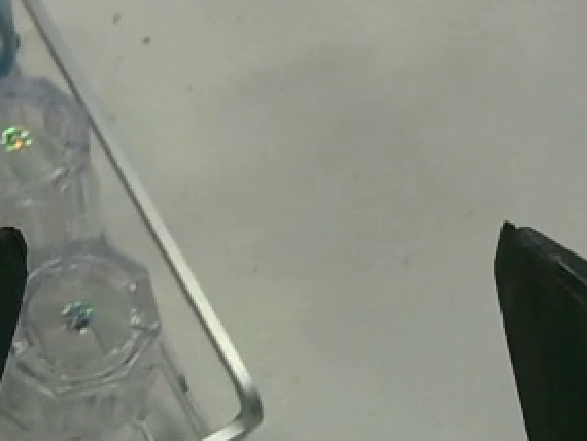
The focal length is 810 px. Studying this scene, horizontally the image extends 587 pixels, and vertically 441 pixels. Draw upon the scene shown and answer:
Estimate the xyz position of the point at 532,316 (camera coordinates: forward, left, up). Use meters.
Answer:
(0.126, -0.037, -0.015)

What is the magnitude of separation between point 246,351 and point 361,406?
0.074 m

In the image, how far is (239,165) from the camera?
1.727ft

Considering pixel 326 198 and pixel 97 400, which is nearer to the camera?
pixel 97 400

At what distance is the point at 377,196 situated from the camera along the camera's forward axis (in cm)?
54.4

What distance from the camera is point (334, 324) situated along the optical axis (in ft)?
1.623

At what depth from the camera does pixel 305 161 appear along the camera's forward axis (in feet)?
1.774

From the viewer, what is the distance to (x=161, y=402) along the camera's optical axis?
0.449 m

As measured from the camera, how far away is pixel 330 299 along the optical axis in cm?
50.1

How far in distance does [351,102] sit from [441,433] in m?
0.233

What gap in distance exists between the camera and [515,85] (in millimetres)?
621

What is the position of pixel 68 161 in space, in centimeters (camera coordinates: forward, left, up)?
(35.2, 9.8, 2.6)

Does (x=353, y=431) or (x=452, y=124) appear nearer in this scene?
(x=353, y=431)

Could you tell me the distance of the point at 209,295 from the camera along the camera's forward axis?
0.482 m

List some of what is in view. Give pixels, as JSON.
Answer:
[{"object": "dish rack", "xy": [165, 268]}]

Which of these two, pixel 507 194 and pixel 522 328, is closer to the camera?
pixel 522 328

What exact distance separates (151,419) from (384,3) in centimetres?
36.4

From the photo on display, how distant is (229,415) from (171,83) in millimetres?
223
